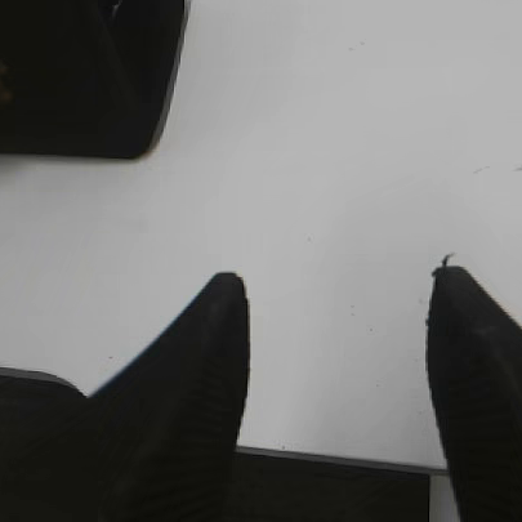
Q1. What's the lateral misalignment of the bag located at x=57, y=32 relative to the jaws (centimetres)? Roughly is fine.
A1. 14 centimetres left.

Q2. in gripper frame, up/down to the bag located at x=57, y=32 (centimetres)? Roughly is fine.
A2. 1 centimetre up.

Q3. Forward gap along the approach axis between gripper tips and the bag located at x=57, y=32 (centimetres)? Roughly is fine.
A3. Around 23 centimetres.

